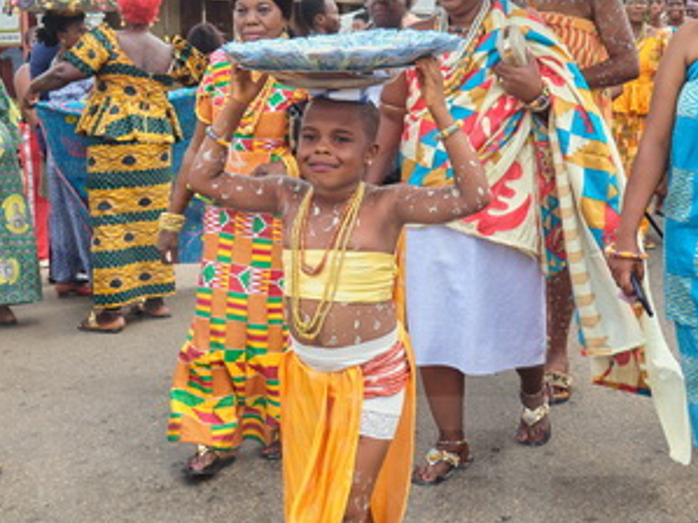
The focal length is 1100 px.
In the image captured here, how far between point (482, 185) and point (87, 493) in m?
2.07

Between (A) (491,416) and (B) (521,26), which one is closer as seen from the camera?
(B) (521,26)

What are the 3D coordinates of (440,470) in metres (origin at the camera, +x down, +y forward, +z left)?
(0.75, 4.00, -0.33)

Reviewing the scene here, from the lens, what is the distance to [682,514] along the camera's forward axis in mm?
3698

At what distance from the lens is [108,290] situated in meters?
6.27

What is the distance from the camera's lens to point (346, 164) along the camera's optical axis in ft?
8.92

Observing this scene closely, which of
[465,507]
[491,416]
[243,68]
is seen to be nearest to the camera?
[243,68]

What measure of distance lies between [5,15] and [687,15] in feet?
22.7

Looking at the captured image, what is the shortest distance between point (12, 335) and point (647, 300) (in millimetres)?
4011

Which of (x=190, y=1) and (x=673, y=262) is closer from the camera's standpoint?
(x=673, y=262)

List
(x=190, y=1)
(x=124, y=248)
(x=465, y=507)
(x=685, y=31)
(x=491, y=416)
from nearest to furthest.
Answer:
1. (x=685, y=31)
2. (x=465, y=507)
3. (x=491, y=416)
4. (x=124, y=248)
5. (x=190, y=1)

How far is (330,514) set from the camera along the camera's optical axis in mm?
2723

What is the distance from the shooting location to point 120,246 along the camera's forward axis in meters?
6.28

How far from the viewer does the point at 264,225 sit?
414cm

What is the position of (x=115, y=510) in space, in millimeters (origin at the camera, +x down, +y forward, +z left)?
(861, 3892, 811)

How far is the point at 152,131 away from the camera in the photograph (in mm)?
6202

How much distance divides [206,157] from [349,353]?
2.26ft

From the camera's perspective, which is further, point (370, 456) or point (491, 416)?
point (491, 416)

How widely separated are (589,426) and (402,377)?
200 cm

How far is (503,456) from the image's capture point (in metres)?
4.26

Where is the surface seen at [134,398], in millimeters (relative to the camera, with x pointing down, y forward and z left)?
(626, 5128, 988)

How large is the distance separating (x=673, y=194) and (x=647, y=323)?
582mm

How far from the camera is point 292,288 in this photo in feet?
9.18
